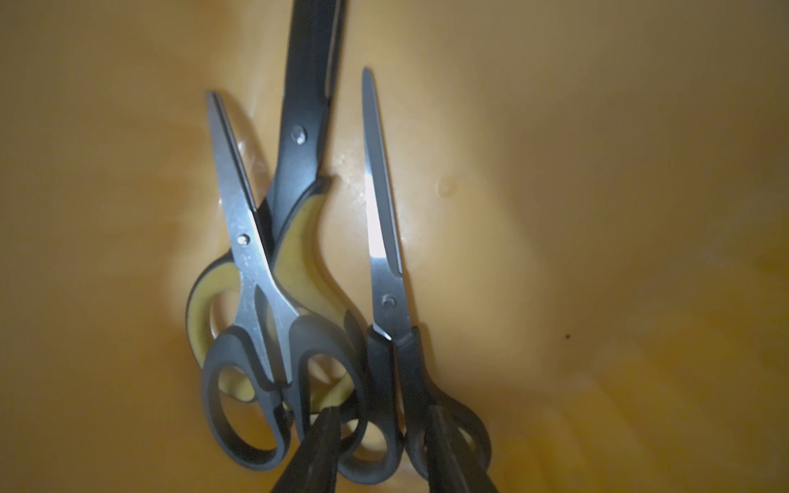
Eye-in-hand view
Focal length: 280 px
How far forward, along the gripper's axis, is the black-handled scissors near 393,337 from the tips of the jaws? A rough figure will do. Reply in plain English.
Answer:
Counting only the direction the gripper points, the black-handled scissors near 393,337 is ahead of the jaw tips by 2 cm.
